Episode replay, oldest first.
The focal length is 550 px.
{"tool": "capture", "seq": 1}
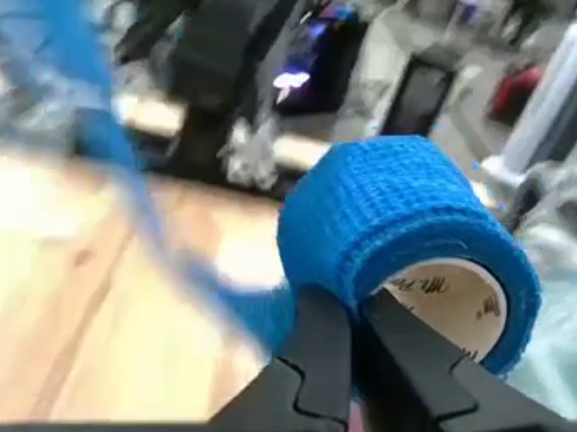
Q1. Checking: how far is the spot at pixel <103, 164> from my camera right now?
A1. 58.1 cm

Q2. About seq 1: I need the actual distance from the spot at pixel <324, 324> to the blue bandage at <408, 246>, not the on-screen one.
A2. 2.7 cm

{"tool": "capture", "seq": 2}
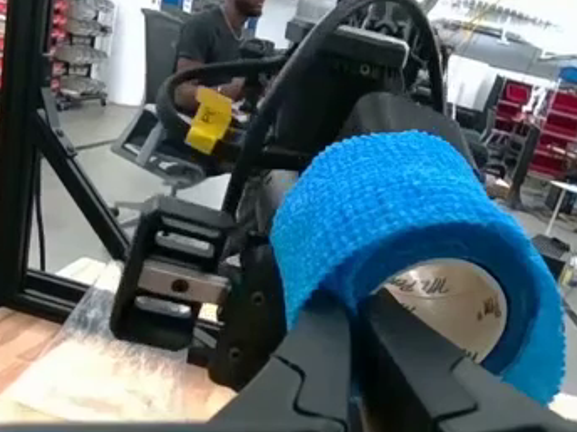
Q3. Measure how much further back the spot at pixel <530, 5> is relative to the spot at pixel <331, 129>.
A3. 436.6 cm

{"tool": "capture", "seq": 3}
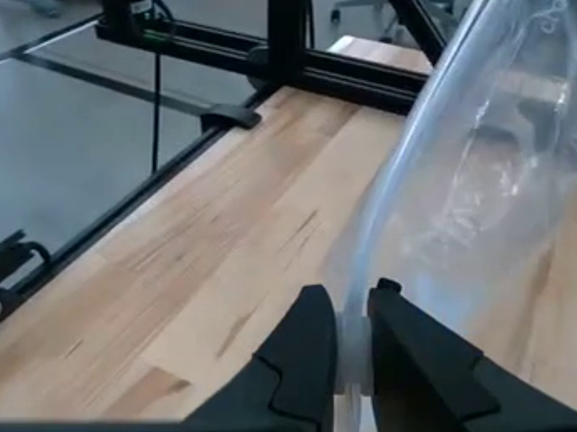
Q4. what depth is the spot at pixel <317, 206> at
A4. 46.6 cm

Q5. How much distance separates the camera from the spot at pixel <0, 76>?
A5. 220.7 cm

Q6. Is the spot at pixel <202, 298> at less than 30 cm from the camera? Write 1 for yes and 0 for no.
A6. 0

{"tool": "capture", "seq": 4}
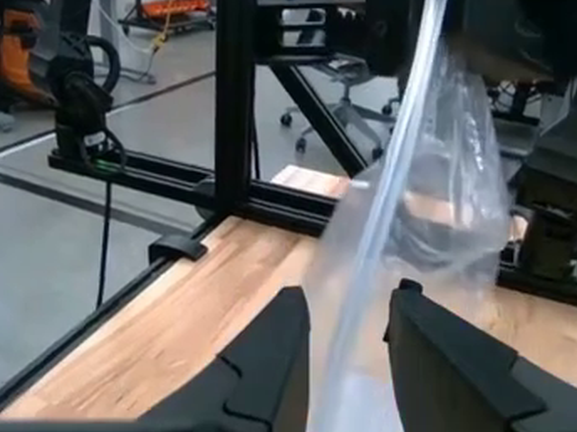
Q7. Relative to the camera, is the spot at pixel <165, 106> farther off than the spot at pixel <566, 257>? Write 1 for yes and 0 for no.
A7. 1

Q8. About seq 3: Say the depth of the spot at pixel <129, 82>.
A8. 216.2 cm

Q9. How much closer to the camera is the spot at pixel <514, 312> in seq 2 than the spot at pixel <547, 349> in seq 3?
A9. 24.1 cm

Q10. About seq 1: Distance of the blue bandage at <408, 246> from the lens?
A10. 10.3 cm

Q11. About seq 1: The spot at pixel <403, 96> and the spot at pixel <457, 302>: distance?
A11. 255.9 cm

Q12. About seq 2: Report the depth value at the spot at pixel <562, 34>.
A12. 463.1 cm

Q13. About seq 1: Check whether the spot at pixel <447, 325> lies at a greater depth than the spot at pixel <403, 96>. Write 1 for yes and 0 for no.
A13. 0

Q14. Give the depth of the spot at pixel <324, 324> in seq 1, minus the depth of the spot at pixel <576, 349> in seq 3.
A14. -26.7 cm

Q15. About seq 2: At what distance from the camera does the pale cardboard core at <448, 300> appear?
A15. 11.3 cm

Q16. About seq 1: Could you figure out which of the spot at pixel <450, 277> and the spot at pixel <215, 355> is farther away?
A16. The spot at pixel <215, 355>

